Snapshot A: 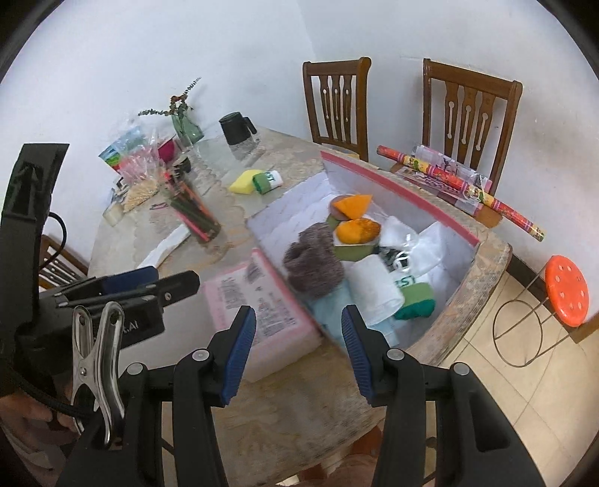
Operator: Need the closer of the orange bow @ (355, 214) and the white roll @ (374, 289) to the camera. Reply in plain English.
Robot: In the depth comparison of the orange bow @ (355, 214) and the white roll @ (374, 289), the closer one is the white roll.
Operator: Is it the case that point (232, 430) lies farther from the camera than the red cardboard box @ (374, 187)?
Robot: no
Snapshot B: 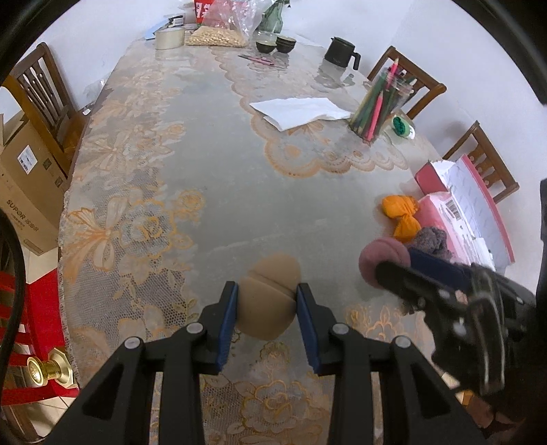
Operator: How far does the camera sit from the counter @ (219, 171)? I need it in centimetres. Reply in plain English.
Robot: The distance from the camera to the counter @ (219, 171) is 22.0 centimeters.
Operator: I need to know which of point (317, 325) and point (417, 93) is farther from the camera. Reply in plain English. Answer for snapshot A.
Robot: Of the two, point (317, 325) and point (417, 93), the farther is point (417, 93).
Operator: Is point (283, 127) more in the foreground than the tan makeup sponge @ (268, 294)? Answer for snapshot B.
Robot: no
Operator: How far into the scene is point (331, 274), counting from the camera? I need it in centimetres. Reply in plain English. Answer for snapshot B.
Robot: The distance between the lens and point (331, 274) is 19.6 centimeters.
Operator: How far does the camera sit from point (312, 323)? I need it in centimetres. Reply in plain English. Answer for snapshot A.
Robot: Point (312, 323) appears at a camera distance of 21.4 centimeters.
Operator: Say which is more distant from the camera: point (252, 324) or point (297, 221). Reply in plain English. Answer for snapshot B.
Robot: Measured from the camera, the farther of point (252, 324) and point (297, 221) is point (297, 221).
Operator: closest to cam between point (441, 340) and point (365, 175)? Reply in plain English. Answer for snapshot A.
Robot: Comparing point (441, 340) with point (365, 175), the nearer to the camera is point (441, 340).
